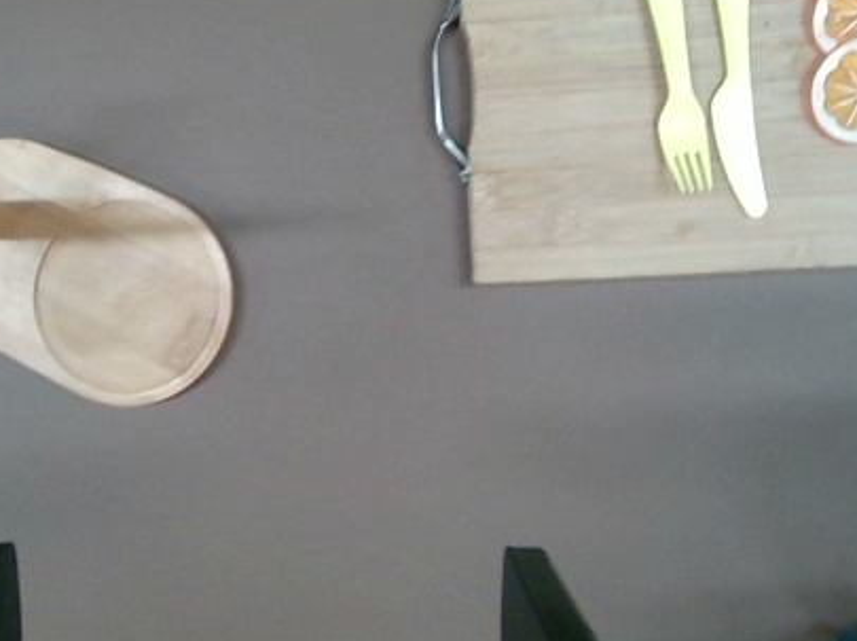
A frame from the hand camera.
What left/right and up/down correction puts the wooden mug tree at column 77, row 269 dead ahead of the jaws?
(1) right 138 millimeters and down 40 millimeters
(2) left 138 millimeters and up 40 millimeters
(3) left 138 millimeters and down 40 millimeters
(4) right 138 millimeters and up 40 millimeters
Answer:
2
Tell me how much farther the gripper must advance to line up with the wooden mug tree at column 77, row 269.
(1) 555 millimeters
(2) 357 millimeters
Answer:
2
